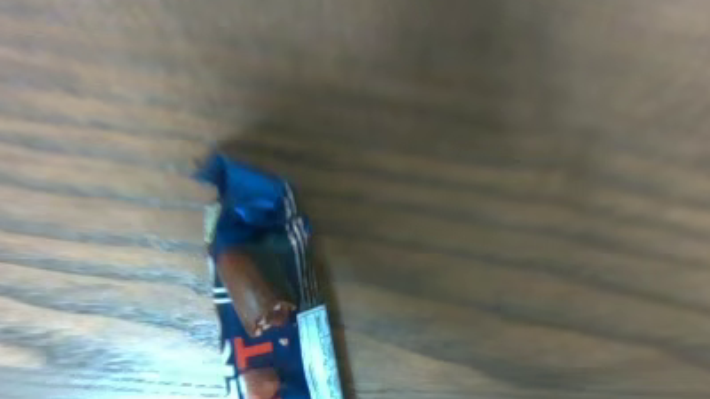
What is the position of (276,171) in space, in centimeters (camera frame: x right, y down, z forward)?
(-2.3, -0.8, 17.5)

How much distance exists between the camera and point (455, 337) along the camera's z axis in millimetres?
176

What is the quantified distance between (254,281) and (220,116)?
5.6cm

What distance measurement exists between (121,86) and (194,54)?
2.3 centimetres

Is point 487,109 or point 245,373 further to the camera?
point 487,109

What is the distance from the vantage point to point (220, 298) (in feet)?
0.477

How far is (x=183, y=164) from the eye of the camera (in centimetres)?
17.3

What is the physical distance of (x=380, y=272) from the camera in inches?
6.91

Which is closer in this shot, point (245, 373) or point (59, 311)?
point (245, 373)

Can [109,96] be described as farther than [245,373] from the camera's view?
Yes

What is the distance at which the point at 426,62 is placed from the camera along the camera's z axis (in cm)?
18.1

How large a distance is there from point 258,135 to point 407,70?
50mm

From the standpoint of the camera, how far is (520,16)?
0.606 ft

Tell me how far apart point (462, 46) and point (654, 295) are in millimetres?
102

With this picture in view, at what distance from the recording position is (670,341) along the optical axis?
18.2cm

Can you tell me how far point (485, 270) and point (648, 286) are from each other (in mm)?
56

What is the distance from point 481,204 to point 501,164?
0.014 meters

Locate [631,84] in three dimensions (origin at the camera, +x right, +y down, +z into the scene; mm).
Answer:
(91, -38, 187)

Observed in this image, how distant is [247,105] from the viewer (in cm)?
17.6

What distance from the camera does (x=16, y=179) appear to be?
0.169m

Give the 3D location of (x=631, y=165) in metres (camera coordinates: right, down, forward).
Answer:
(0.091, -0.011, 0.185)
